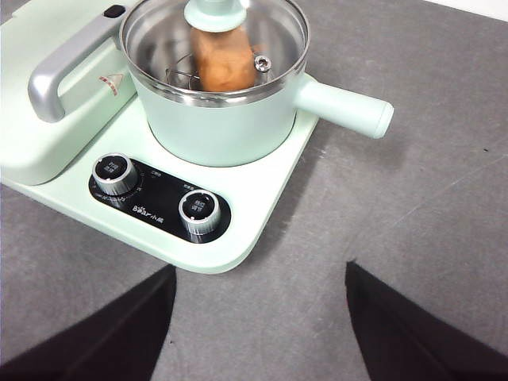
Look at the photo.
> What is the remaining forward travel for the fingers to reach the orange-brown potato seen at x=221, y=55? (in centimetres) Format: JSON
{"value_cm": 21.8}
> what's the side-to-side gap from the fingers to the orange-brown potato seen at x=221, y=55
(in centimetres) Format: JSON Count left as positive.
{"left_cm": 3.3}
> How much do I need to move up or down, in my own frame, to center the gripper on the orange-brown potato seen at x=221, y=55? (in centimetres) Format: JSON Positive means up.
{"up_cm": 6.8}
